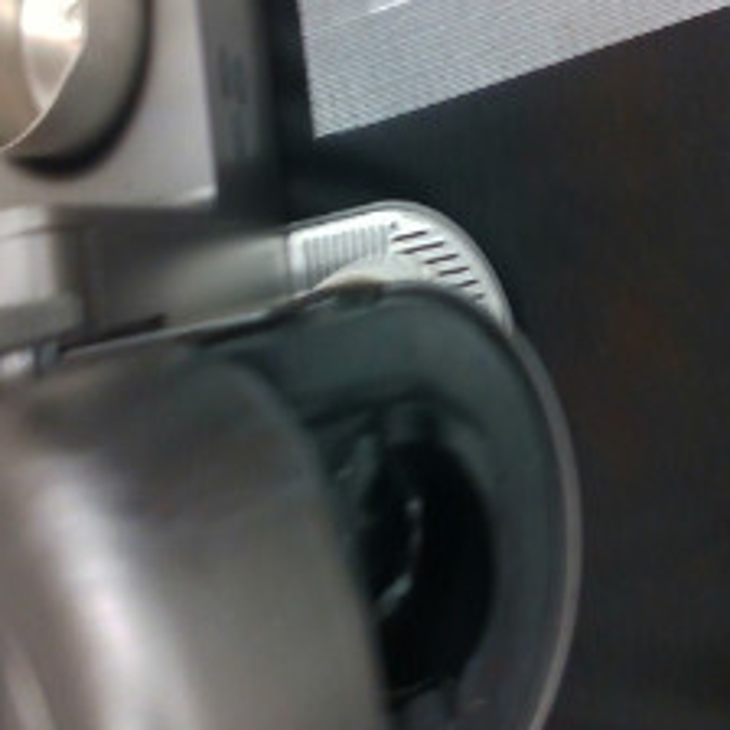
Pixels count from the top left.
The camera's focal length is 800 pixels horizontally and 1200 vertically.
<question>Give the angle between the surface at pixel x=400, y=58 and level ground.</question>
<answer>2°</answer>
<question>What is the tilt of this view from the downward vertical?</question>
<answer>11°</answer>
